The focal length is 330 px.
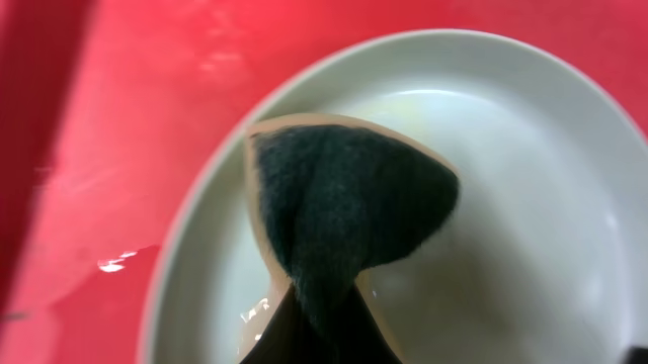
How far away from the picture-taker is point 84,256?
0.089m

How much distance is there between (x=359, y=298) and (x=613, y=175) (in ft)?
0.405

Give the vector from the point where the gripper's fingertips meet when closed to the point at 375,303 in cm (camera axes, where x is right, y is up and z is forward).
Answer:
(1.7, -0.5, 1.1)

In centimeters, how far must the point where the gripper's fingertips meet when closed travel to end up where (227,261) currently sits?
3.0

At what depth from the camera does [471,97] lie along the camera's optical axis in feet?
0.386

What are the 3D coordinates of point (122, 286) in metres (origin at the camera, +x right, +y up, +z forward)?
(-0.057, -0.029, 0.091)

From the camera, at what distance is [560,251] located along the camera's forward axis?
12.5 cm

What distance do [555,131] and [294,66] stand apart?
0.101 meters

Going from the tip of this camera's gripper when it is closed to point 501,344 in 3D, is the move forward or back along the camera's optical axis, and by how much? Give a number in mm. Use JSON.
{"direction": "forward", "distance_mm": 21}

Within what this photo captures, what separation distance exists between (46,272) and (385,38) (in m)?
0.121

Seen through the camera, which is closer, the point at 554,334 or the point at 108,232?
the point at 108,232

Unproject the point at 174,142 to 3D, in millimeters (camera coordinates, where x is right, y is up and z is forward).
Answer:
(-44, 12, 96)

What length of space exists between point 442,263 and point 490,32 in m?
0.091

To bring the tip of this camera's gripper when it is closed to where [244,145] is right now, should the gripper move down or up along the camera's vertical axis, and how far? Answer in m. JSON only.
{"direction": "up", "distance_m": 0.045}

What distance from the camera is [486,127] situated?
0.118m

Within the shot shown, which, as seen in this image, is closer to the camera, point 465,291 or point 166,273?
point 166,273

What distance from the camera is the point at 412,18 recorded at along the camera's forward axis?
0.388 ft

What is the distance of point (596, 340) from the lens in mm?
129

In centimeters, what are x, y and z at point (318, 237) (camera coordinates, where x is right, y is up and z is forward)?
(-0.1, -1.3, 7.8)

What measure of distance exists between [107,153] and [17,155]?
2.0 cm

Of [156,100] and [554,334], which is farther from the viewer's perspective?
[554,334]

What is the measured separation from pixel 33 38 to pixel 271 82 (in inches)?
2.44

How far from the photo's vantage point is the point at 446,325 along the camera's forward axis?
0.364ft

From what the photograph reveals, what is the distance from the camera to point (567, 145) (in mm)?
126

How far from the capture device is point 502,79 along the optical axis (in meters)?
0.119
